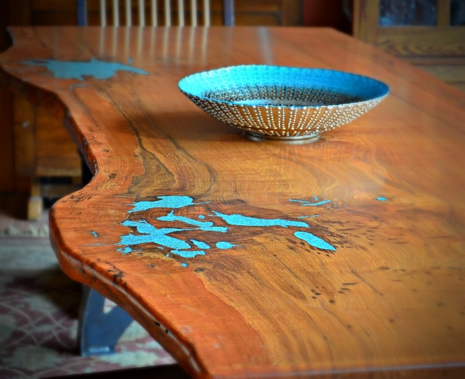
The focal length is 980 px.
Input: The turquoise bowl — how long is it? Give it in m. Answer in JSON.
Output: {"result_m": 0.4}
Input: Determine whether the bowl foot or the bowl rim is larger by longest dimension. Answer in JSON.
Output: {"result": "bowl rim"}
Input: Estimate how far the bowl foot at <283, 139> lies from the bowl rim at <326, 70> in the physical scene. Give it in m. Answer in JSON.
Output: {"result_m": 0.2}
